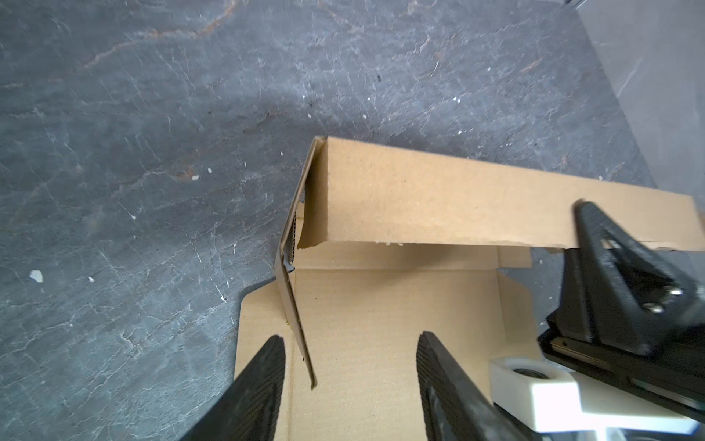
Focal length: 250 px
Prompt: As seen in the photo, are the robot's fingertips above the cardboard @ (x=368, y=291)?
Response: no

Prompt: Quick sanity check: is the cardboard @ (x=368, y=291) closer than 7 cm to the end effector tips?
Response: no

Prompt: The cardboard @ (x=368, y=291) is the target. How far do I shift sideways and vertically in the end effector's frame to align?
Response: 1.8 cm to the right, 10.7 cm down

